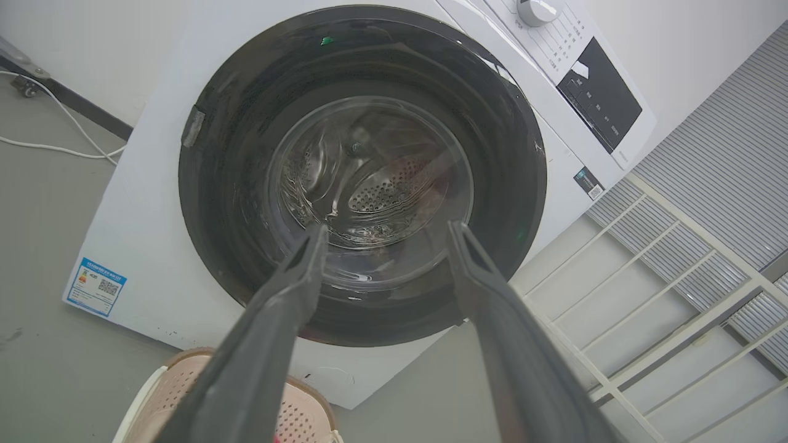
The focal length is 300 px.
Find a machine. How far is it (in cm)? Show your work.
Location: (384, 119)
Edge pixels: (157, 85), (543, 245)
Span in the image = √((543 − 157)² + (245 − 85)²) = 418 px
Physical span ≈ 60.5 cm
Distance from the camera = focal length × physical span / span in the image = 300 × 60.5 / 418 = 43.4 cm
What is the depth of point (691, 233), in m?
1.210
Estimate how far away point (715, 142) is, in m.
1.115
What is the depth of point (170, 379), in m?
0.411
